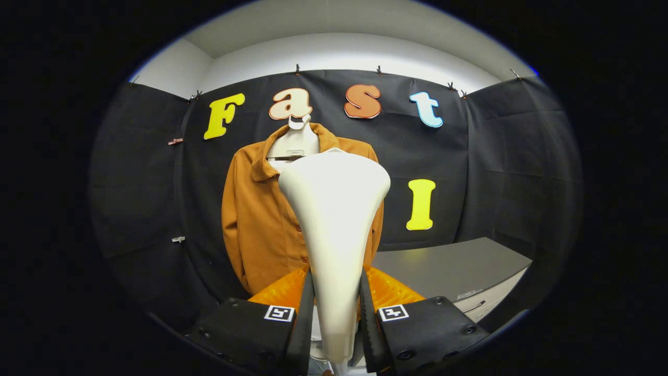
* **the orange shirt at (261, 219) depth (from camera):** 0.388 metres
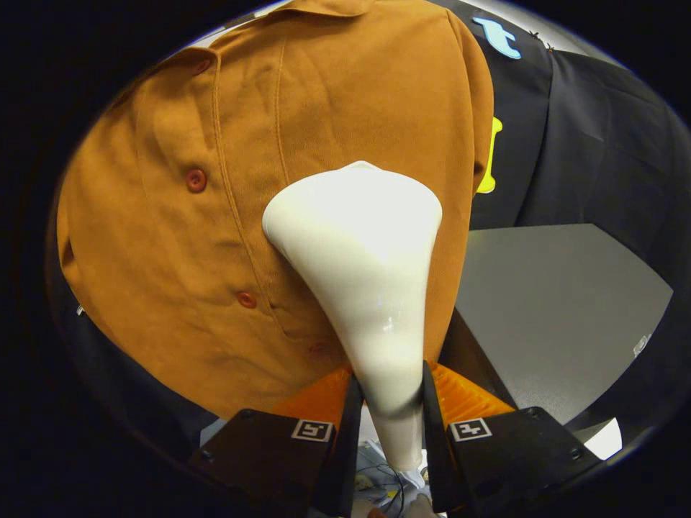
* **the white garment steamer at (358, 244) depth (from camera):** 0.107 metres
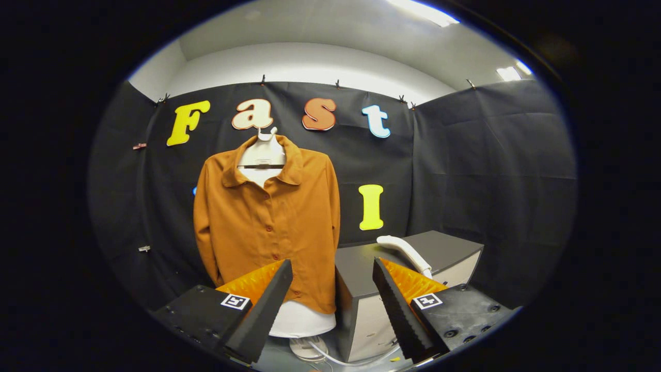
* **the orange shirt at (268, 221) depth (from camera):** 0.411 metres
